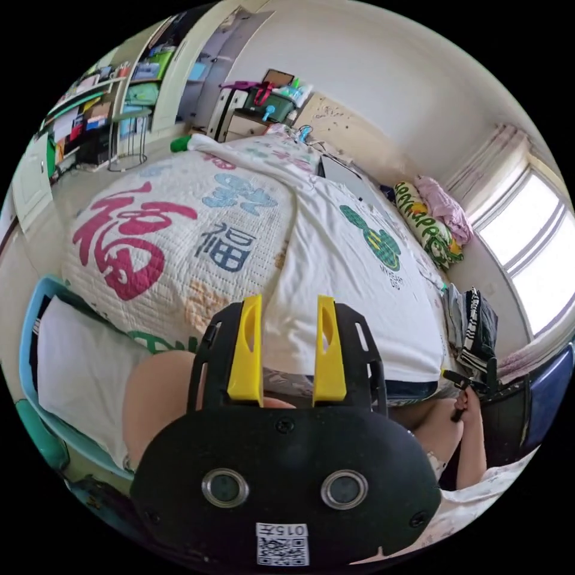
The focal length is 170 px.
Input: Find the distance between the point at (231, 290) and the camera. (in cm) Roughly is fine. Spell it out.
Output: Twenty-four centimetres.
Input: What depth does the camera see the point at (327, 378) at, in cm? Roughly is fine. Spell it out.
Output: Seven centimetres.
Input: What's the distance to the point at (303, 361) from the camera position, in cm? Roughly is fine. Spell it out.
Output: Twenty-four centimetres.
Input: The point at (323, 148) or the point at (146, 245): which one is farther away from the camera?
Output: The point at (323, 148).
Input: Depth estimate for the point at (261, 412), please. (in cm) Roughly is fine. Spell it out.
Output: Five centimetres.
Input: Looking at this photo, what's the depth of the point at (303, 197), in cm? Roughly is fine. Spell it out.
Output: Forty-nine centimetres.
